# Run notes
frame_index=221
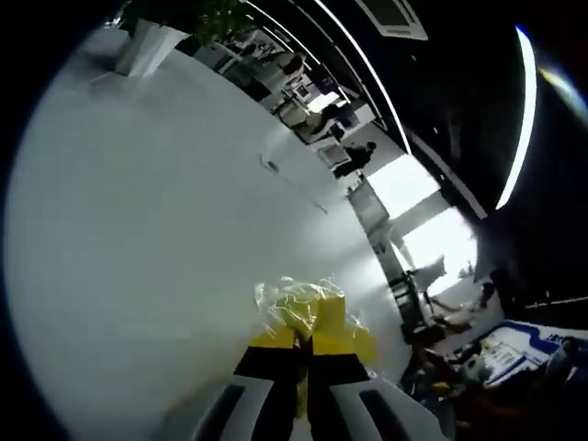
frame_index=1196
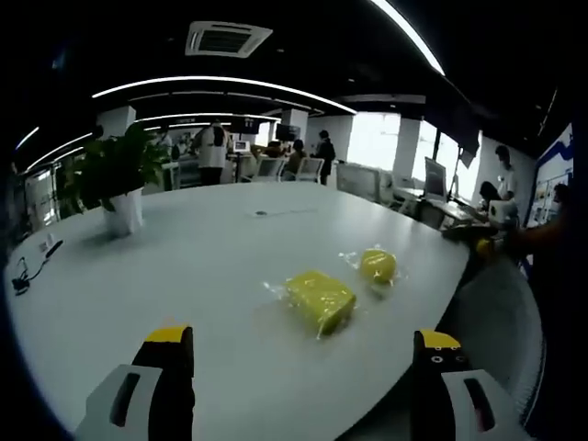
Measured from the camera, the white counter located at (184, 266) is three hundred eleven millimetres away.
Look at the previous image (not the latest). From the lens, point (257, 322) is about one hundred ninety-six millimetres away.
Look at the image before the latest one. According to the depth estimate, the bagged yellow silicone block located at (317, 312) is one hundred thirteen millimetres from the camera.
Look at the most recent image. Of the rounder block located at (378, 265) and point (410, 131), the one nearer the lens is the rounder block located at (378, 265).
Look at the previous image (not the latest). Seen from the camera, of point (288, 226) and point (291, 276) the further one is point (288, 226).
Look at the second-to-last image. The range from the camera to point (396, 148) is four thousand four hundred forty-seven millimetres.
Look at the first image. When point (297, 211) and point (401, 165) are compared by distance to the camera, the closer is point (297, 211).
